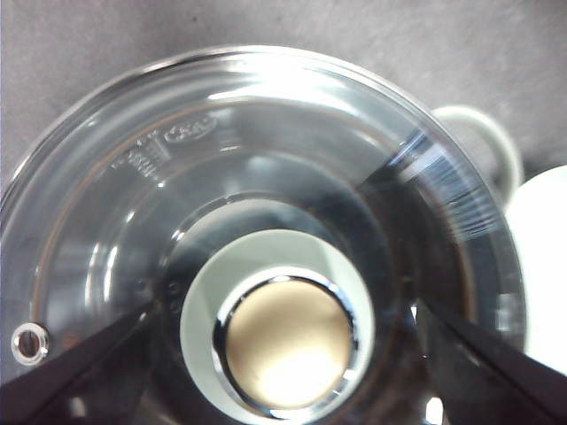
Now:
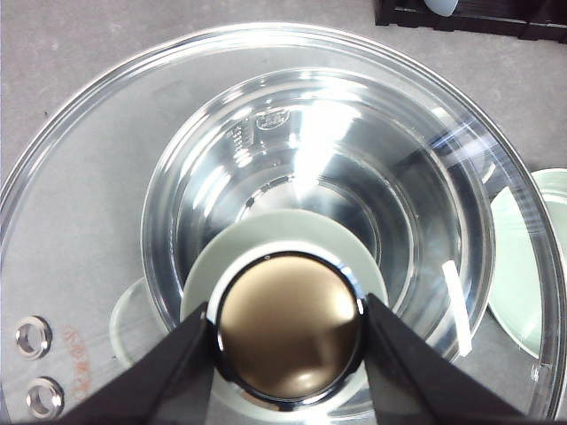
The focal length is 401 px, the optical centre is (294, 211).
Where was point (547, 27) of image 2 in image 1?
out of view
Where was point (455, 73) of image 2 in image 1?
[450, 34]
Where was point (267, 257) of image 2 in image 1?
moved
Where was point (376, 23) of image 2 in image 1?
out of view
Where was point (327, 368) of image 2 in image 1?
moved
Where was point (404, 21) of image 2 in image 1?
out of view
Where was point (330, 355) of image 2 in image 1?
moved
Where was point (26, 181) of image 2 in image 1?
out of view
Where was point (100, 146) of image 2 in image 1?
out of view
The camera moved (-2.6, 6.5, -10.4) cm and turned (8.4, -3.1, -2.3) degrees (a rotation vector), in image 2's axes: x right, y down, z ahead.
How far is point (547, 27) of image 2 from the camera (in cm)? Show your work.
Same point in image 1: out of view, so can't triangulate
Depth by eye ≈ 47.6 cm
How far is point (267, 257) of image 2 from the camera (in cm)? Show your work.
Same point in image 1: it moved, so can't triangulate
Depth by eye ≈ 11.0 cm
